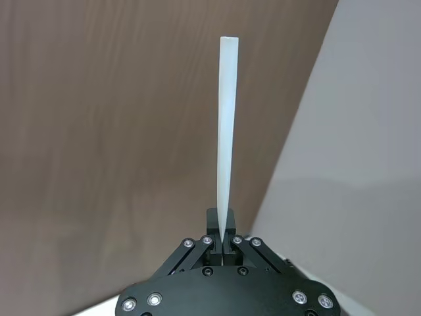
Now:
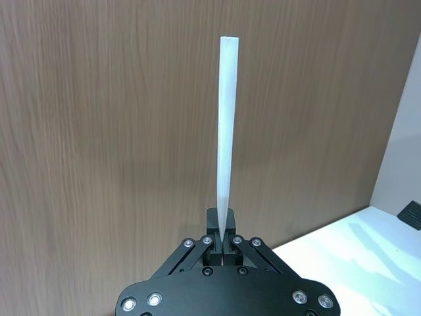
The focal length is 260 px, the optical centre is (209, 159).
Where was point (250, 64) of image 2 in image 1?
[152, 92]
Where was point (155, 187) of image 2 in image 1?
[11, 213]
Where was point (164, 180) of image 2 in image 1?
[26, 204]
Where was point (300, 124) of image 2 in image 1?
[196, 158]
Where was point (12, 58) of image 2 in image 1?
out of view
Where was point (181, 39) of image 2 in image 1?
[73, 49]
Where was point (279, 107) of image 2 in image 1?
[177, 139]
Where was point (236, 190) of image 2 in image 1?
[119, 219]
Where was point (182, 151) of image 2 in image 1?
[57, 173]
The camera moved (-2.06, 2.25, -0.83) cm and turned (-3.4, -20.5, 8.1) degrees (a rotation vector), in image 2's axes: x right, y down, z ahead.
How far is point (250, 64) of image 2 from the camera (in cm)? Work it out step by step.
Match in image 1: (152, 92)
Lens distortion: small
Corrected for the turn = (152, 92) rotated by (3.4, 20.5, -8.1) degrees = (236, 79)
Shift in y = 79 - 64 = 15 px
Pixels from centre = 79 - 159 = -80 px
Depth = (focal length * move down - pixels from centre * move ahead) / shift = (260 * 2.25 - (-80) * (-0.83)) / 15 = (585 - 66.4) / 15 = 518.6 / 15 = 34.6 cm
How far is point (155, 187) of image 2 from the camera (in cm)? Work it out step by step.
Match in image 1: (11, 213)
Lens distortion: small
Corrected for the turn = (11, 213) rotated by (3.4, 20.5, -8.1) degrees = (138, 206)
Shift in y = 206 - 187 = 19 px
Pixels from centre = 206 - 159 = 47 px
Depth = (focal length * move down - pixels from centre * move ahead) / shift = (260 * 2.25 - 47 * (-0.83)) / 19 = (585 - (-39.01)) / 19 = 624.01 / 19 = 32.8 cm
